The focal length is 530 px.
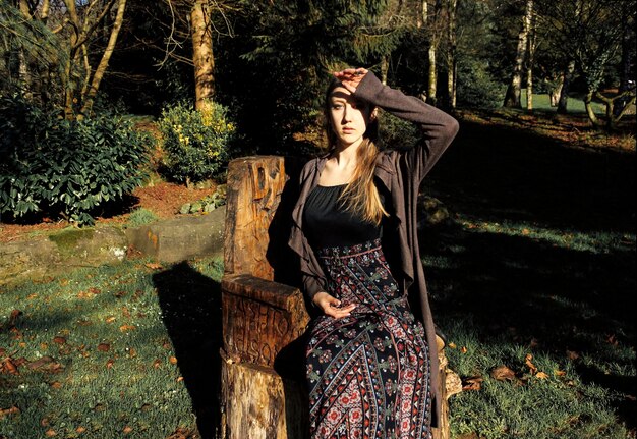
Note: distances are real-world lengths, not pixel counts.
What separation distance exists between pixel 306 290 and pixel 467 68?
85.2 feet

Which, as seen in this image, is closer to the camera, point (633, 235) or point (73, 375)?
point (73, 375)

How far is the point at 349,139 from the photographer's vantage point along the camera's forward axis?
2727 mm

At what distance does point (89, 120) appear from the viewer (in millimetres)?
7840

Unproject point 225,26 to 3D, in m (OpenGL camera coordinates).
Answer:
(-2.02, 4.16, -11.46)

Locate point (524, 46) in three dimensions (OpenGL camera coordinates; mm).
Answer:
(8136, 6830, -20906)

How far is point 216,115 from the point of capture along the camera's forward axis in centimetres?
1001

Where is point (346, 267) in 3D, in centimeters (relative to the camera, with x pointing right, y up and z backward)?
(14, -24, -266)

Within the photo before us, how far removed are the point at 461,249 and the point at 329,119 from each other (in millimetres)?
5066

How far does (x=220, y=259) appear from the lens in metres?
7.00

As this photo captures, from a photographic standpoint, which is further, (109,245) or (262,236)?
(109,245)

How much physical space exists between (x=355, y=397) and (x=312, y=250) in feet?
2.83

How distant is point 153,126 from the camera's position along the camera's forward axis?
12594 millimetres

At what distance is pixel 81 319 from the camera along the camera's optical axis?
4887mm

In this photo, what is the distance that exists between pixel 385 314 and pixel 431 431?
2.25ft

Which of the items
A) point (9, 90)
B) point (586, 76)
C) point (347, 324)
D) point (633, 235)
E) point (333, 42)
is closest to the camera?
point (347, 324)

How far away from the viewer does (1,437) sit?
3027mm

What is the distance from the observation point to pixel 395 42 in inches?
491

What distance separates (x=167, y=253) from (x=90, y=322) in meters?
2.05

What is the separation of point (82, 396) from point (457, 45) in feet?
77.2

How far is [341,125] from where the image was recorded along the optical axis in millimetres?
2721

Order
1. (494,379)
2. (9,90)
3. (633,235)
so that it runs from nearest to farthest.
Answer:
(494,379)
(9,90)
(633,235)

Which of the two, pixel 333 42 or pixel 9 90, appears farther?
pixel 333 42
